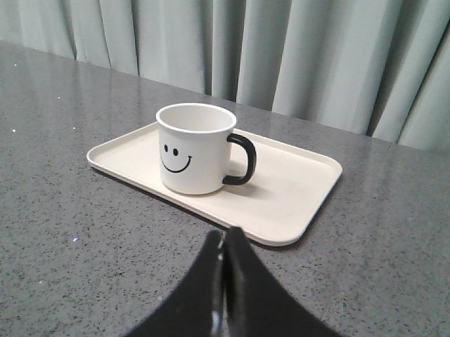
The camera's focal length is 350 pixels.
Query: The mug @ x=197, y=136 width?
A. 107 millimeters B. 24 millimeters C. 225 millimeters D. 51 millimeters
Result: A. 107 millimeters
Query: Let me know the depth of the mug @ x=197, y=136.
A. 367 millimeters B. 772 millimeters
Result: A. 367 millimeters
